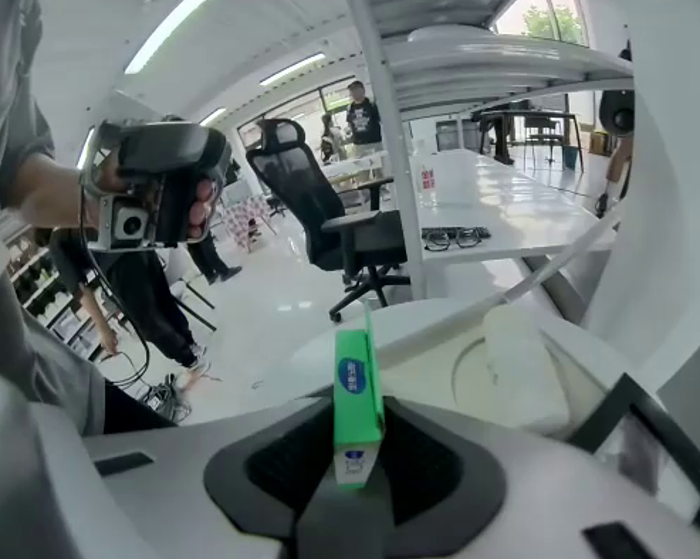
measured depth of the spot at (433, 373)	138 mm
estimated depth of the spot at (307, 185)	1045 mm
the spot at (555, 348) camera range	112 mm
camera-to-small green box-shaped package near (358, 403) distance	92 mm
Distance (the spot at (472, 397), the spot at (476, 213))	636 mm
